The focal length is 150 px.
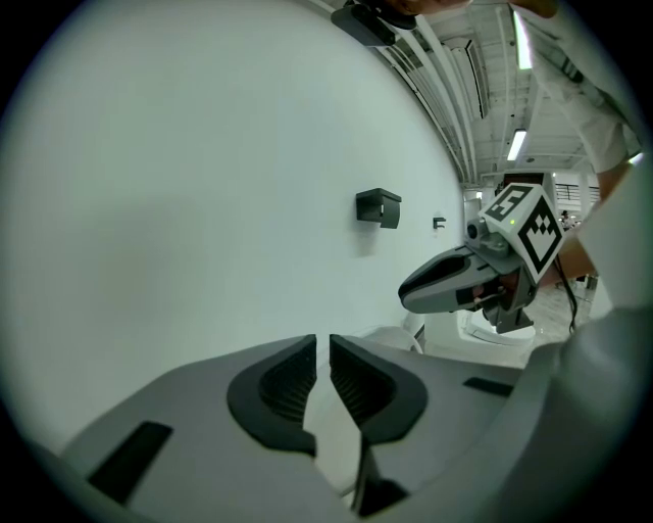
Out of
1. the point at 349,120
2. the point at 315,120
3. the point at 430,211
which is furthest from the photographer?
the point at 430,211

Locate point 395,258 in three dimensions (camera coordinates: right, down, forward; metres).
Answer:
(0.365, -0.009, 0.752)

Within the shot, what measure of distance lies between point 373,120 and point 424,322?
3.853 feet

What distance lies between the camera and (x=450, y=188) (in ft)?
6.092

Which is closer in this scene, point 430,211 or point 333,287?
point 333,287

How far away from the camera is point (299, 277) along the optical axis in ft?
1.373

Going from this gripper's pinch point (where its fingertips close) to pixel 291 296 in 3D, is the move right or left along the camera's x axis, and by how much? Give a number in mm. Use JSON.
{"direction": "left", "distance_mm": 98}

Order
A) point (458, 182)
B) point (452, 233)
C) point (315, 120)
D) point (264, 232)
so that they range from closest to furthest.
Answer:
point (264, 232) < point (315, 120) < point (452, 233) < point (458, 182)

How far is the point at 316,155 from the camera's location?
416 mm

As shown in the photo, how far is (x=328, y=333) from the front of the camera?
501 millimetres

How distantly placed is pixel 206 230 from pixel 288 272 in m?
0.216

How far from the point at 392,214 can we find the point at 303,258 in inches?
14.10

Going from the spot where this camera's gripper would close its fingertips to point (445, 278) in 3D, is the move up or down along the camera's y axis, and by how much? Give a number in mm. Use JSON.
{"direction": "up", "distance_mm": 34}

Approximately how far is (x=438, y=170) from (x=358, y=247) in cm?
170.9

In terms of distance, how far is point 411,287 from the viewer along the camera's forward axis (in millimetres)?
184

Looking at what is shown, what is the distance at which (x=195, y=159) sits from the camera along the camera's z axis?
23.2cm

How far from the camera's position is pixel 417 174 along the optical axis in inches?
36.54

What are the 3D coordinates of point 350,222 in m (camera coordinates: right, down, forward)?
(0.090, -0.135, 0.525)

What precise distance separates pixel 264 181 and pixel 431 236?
133.7 centimetres

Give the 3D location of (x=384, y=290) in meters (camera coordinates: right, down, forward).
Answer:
(0.288, 0.145, 0.709)

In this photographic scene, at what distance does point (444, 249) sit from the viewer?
1.576 m

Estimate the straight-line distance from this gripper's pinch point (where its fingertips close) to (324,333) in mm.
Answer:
428

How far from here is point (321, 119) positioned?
41.0 centimetres

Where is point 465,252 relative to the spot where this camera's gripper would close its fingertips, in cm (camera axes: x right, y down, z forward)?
(17.3, -6.3, 4.6)

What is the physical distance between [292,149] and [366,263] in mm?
470

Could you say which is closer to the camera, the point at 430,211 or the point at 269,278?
the point at 269,278

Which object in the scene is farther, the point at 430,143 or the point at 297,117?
the point at 430,143
